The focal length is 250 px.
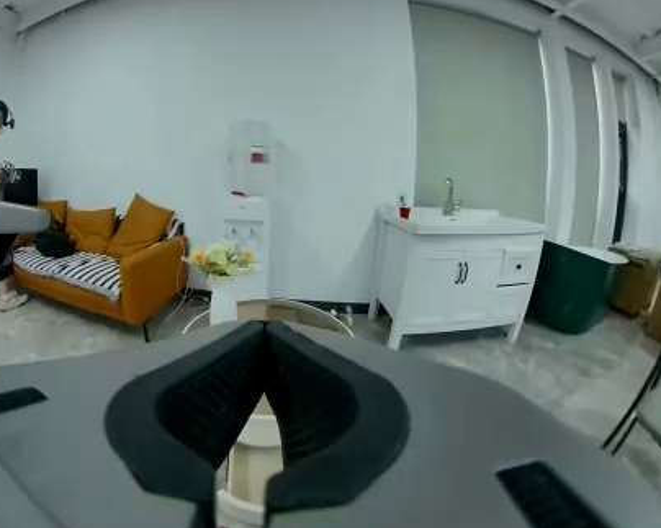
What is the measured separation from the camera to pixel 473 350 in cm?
158.8

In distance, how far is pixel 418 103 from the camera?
5.071 ft

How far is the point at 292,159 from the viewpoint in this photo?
1.521 metres

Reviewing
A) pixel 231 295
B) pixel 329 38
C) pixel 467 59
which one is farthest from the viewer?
pixel 467 59

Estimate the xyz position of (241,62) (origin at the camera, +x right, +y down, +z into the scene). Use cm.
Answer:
(-55.5, -136.0, 123.9)

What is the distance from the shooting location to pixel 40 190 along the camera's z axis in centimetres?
127.9

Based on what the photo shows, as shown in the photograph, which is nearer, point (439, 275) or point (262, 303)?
point (262, 303)

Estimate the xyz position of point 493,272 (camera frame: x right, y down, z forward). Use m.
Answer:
(0.960, 0.085, 1.434)

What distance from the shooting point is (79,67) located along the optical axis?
0.959 metres

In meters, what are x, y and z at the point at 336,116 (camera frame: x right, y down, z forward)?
(0.076, -0.957, 1.460)

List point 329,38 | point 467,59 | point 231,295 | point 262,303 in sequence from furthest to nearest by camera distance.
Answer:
point 467,59
point 329,38
point 262,303
point 231,295

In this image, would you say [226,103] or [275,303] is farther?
[226,103]

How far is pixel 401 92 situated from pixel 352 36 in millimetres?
527

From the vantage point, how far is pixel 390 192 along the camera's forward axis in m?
1.672

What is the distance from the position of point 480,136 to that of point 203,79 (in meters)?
2.145

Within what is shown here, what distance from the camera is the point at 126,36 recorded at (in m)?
0.969

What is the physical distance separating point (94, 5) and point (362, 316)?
3.668 metres

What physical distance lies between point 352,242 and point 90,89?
252.5cm

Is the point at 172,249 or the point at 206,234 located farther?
the point at 206,234

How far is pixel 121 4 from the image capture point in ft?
2.696

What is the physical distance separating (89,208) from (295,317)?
78.37 inches

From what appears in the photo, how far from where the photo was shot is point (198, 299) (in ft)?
5.915

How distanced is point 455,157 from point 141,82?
2.492 meters
